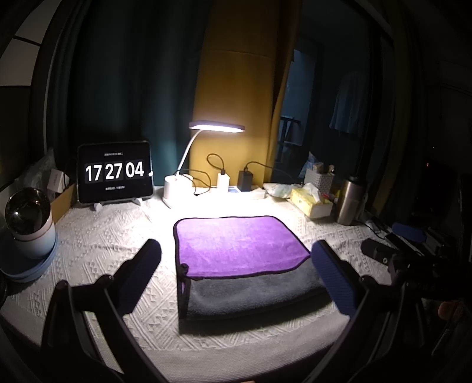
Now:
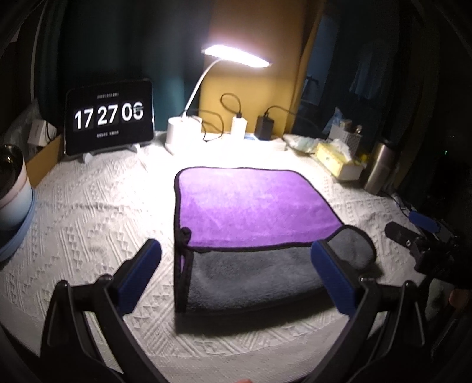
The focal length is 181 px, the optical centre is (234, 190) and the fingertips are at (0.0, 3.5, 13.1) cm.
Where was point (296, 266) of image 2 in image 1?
[267, 287]
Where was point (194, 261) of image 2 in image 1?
[191, 285]
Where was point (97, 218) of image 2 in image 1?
[115, 257]
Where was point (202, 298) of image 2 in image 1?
[198, 307]
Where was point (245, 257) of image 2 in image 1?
[228, 283]
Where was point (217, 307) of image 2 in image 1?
[208, 313]
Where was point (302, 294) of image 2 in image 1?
[272, 305]
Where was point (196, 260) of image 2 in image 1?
[192, 284]
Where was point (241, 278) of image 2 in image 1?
[225, 296]
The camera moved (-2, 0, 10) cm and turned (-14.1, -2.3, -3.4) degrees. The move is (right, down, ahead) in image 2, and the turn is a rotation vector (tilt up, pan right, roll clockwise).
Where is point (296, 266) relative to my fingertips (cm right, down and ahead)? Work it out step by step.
Match in image 1: (267, 287)
Lens distortion: too large to triangulate
Estimated depth ~ 21.5 cm
Right of the camera ~ 8.1 cm
Down from the camera ~ 10.1 cm
From the fingertips = (right, down, depth) - fingertips = (8.1, 10.1, 21.5) - (0.0, 3.5, 13.1) = (8.1, 6.6, 8.4) cm
Between the fingers? no
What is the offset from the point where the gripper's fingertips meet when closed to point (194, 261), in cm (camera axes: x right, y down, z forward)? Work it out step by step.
Match in image 1: (191, 285)
Lens distortion: too large to triangulate
Estimated depth ~ 19.8 cm
Right of the camera ~ -4.7 cm
Down from the camera ~ 8.4 cm
From the fingertips = (right, down, depth) - fingertips = (-4.7, 8.4, 19.8) - (0.0, 3.5, 13.1) = (-4.7, 4.9, 6.7) cm
Between the fingers? no
